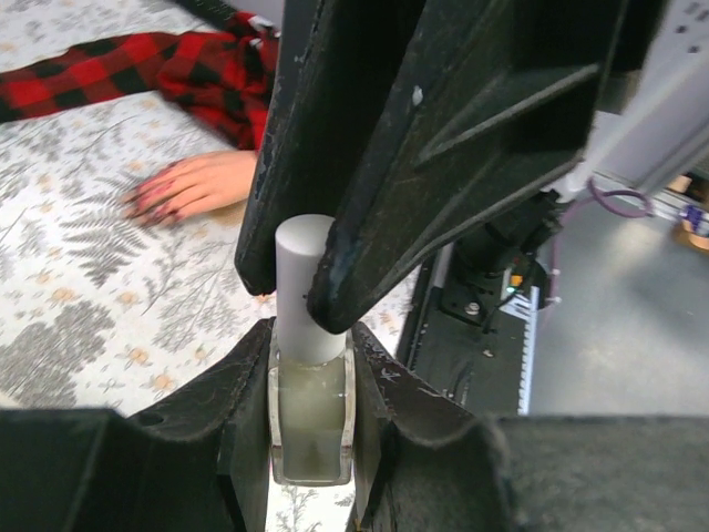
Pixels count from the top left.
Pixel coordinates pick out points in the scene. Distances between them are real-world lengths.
### how far apart the spot at pixel (655, 349) and the spot at pixel (581, 207)
about 9.1 inches

### how far apart the spot at pixel (513, 84) and the spot at pixel (343, 398)
about 3.0 inches

### how far apart the spot at pixel (522, 94) and the spot at pixel (708, 308)
about 29.6 inches

### I want the depth gap: how far behind the spot at pixel (358, 457) is the spot at pixel (655, 349)?
about 20.2 inches

### Tell me which of the spot at pixel (522, 94) and the spot at pixel (581, 207) is more distant from the lens.
the spot at pixel (581, 207)

### Which is farther away in this picture, the spot at pixel (708, 308) or the spot at pixel (343, 398)?
the spot at pixel (708, 308)

### depth from camera for the spot at pixel (513, 84)
about 4.0 inches

